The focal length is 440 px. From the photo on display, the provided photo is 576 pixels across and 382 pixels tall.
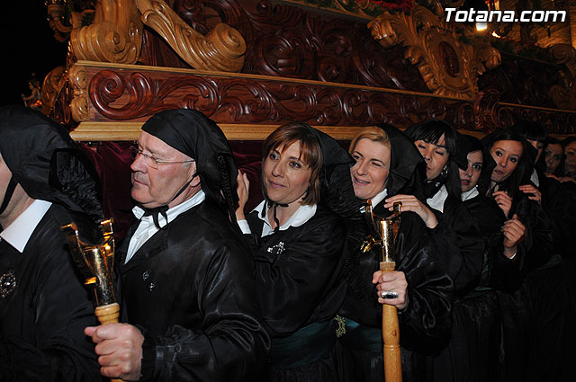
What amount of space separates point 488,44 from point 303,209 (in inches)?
134

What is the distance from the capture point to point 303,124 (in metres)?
2.51

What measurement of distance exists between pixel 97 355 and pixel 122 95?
1560mm

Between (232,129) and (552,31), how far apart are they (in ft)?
24.3

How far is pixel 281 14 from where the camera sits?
10.6 feet

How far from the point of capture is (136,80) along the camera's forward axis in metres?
2.52

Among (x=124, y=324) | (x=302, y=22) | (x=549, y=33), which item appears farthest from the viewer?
(x=549, y=33)

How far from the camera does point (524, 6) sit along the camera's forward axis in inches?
257

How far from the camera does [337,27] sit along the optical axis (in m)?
3.55

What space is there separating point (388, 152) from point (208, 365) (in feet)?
5.50

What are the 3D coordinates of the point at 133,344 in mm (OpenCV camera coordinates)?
(-447, 446, 1272)

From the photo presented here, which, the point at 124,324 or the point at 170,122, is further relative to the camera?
the point at 170,122

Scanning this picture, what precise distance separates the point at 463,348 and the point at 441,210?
3.17 ft

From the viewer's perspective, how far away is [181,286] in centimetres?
163

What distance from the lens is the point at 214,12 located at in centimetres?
296

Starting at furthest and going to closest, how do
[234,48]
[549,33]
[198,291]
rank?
[549,33] > [234,48] > [198,291]

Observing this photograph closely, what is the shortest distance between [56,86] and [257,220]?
6.56ft

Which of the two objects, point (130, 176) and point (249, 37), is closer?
point (130, 176)

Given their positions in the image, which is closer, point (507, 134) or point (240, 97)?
point (240, 97)

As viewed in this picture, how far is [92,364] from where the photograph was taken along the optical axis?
140cm

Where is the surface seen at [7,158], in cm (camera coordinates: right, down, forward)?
(-97, -11, 152)

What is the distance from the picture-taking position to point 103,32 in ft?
7.80

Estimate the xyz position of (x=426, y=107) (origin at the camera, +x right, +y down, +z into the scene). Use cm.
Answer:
(125, -76, 397)
